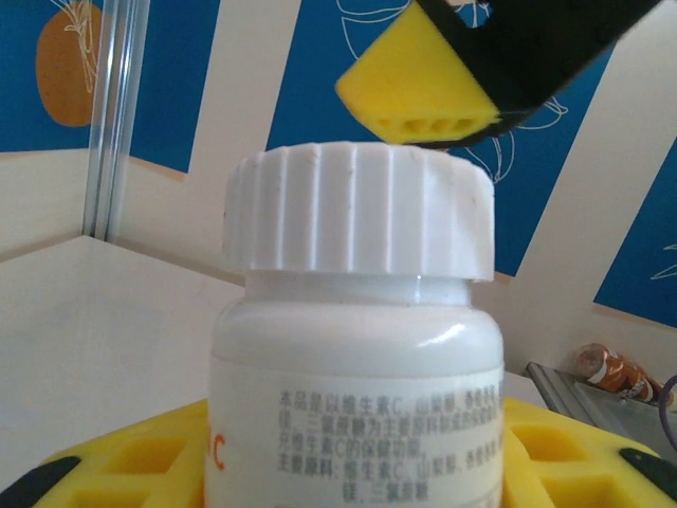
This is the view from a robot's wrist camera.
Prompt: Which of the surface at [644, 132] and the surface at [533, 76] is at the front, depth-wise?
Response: surface at [533, 76]

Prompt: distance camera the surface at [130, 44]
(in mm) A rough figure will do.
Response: 597

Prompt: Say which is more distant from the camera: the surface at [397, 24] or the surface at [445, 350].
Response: surface at [397, 24]

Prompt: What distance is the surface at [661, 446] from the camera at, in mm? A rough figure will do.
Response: 530

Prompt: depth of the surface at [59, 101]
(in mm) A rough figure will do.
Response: 544

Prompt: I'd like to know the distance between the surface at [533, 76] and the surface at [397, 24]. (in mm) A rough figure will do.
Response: 58

